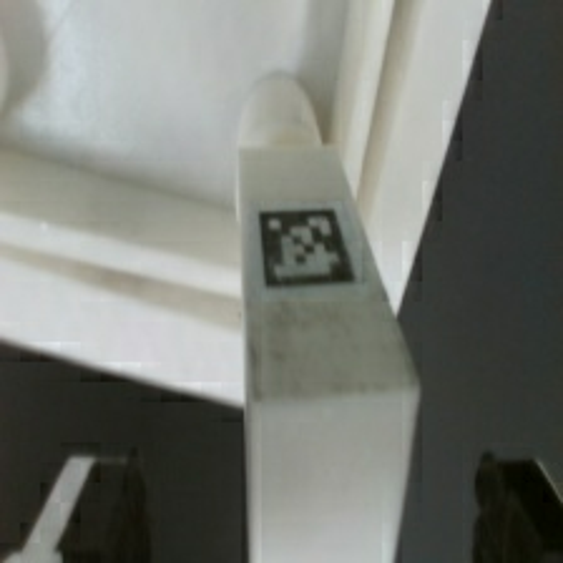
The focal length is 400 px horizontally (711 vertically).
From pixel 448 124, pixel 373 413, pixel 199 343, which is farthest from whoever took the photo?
pixel 199 343

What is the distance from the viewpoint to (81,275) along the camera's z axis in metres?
0.144

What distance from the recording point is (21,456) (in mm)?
201

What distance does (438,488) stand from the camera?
0.774ft

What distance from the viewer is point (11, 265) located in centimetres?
13.9

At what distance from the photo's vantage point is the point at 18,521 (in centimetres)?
21.5

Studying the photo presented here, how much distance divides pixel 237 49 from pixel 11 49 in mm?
79

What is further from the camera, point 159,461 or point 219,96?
point 159,461

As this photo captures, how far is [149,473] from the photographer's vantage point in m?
0.211

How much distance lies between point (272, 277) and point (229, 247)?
2.61 inches

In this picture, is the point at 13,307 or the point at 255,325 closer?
the point at 255,325

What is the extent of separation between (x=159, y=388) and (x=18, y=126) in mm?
86

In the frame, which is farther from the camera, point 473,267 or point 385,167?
point 473,267

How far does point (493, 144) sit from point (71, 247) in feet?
0.550

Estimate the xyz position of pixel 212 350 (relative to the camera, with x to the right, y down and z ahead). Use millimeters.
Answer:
(-29, 16, 156)

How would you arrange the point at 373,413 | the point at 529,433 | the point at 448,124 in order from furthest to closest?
the point at 529,433 → the point at 448,124 → the point at 373,413

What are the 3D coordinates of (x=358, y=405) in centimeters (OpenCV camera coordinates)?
(1.3, 1.3, 7.4)

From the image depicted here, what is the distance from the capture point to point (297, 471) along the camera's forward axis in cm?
7.7

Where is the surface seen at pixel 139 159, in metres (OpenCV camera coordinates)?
(-0.057, -0.026, 0.156)

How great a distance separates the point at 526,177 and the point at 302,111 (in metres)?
0.105

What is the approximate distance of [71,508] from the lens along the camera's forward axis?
7.1 centimetres

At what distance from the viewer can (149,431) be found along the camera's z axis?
0.202m
